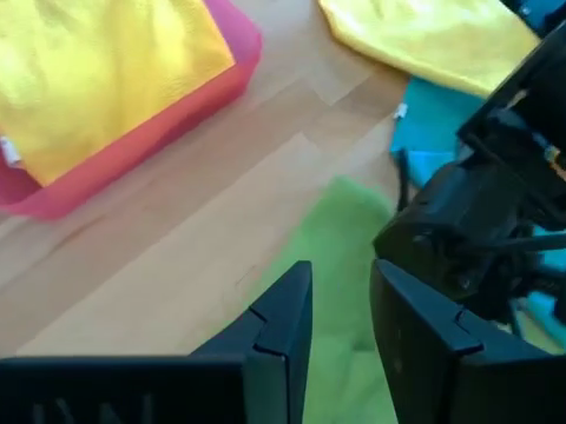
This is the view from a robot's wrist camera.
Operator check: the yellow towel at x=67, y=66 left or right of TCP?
Left
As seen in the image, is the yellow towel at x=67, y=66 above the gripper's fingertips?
Yes
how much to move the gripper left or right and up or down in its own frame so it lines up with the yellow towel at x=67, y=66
Left 20.3 centimeters; up 6.5 centimeters
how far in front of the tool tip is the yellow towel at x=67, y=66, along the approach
Around 23.3 centimeters
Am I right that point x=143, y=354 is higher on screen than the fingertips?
No
